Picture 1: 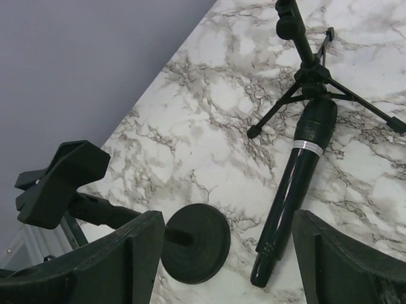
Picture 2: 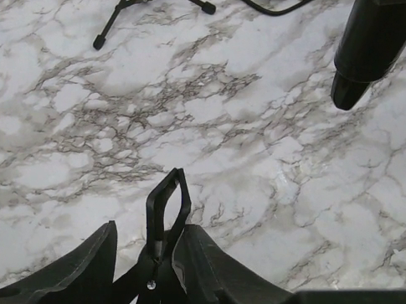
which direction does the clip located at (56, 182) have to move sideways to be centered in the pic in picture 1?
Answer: right
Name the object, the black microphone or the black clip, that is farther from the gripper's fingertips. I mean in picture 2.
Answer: the black microphone
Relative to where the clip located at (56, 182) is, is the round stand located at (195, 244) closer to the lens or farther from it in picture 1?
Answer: farther
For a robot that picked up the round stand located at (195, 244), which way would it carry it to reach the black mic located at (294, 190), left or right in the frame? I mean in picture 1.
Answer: right
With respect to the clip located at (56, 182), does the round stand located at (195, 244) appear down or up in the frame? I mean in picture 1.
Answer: down
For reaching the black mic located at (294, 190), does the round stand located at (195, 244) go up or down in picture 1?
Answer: up
